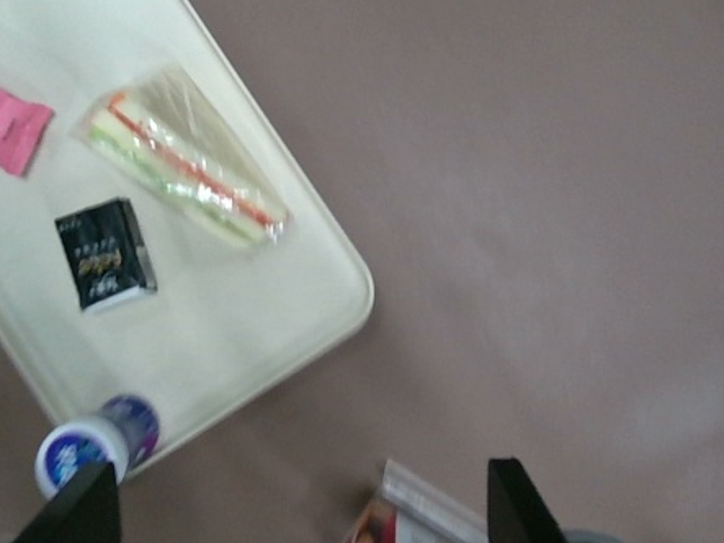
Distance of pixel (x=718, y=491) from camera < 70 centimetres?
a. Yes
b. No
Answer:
a
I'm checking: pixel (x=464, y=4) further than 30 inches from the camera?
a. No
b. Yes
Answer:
a
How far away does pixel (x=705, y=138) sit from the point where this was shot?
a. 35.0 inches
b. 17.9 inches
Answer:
b
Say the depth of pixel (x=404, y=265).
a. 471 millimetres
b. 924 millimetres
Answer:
a
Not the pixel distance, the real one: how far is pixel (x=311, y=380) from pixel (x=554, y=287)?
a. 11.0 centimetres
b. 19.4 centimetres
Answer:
b
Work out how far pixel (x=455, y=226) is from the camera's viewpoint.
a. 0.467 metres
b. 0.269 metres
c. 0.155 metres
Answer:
a
